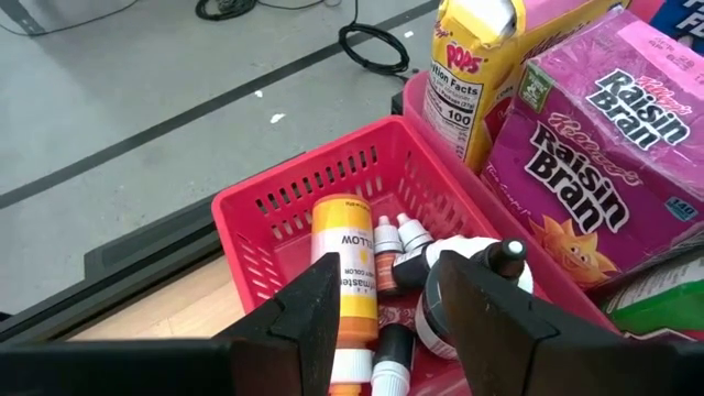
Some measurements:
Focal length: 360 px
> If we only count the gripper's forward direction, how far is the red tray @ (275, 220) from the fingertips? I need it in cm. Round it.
About 9cm
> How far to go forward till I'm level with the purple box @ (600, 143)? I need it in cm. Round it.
About 1cm
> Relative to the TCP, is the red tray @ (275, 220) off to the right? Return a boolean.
False
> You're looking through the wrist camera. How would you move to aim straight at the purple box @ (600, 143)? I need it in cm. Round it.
Right 6cm; up 4cm
